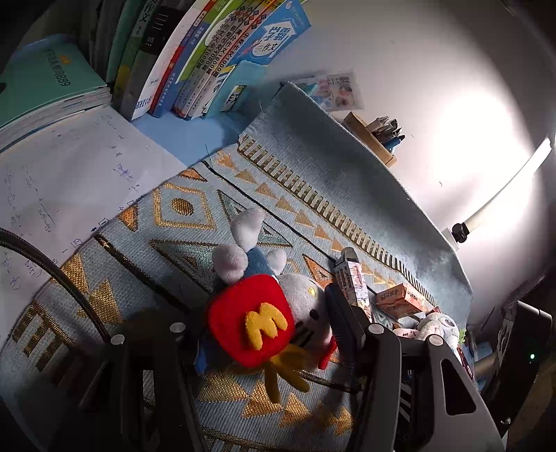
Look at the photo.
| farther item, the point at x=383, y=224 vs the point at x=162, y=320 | the point at x=383, y=224 |
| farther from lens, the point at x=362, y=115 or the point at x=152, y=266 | the point at x=362, y=115 |
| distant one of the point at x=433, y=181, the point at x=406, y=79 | the point at x=433, y=181 |
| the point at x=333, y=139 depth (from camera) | 0.236 m |
